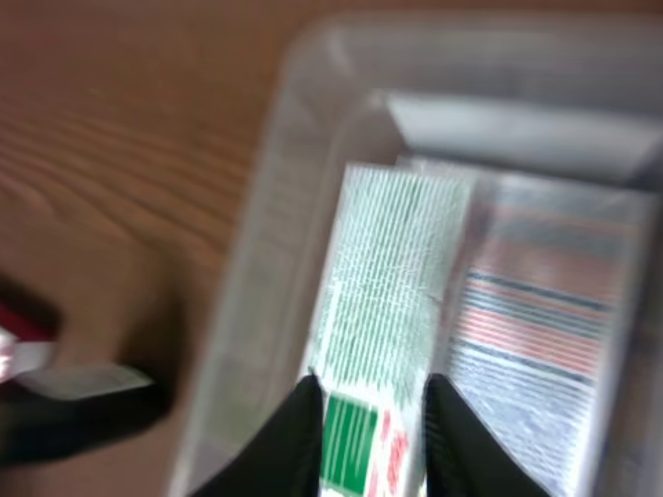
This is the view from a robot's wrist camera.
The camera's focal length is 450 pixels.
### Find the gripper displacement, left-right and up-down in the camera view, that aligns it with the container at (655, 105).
Right: 0.12 m / up: 0.05 m.

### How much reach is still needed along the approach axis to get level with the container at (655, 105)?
0.13 m.

